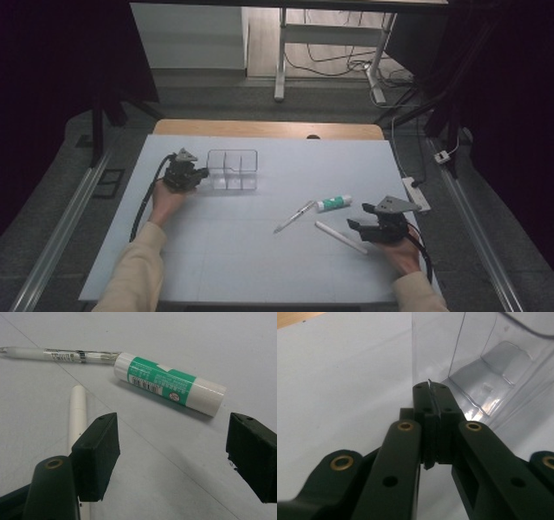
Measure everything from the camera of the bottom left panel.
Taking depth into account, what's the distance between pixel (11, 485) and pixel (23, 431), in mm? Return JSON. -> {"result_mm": 42}
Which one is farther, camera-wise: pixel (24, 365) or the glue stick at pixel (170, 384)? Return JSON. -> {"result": "pixel (24, 365)"}
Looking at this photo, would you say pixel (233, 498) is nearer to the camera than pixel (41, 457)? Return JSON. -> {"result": true}
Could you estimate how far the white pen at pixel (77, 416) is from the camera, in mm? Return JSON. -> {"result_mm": 148}
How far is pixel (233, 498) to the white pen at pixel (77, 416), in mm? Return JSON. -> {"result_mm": 124}
